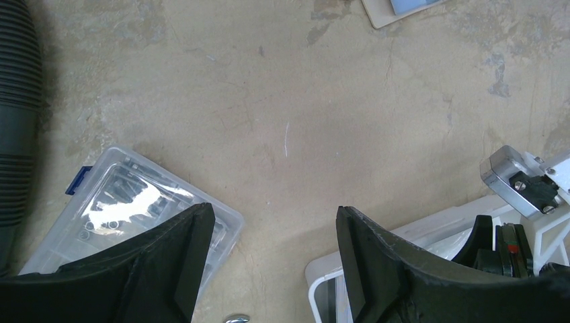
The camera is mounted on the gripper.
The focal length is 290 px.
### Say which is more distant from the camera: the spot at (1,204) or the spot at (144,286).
The spot at (1,204) is more distant.

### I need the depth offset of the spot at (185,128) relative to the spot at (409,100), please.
Roughly -1.8 in.

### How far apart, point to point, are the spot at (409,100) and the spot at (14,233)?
Roughly 16.2 in.

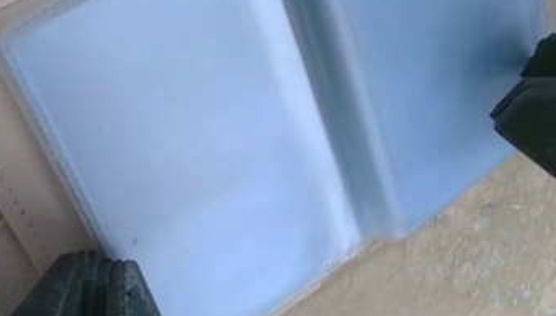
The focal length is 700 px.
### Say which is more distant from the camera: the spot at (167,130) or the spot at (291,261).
The spot at (291,261) is more distant.

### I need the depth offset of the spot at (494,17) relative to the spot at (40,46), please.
Roughly 2.1 in.

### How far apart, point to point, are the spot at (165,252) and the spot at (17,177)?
Roughly 1.5 in.

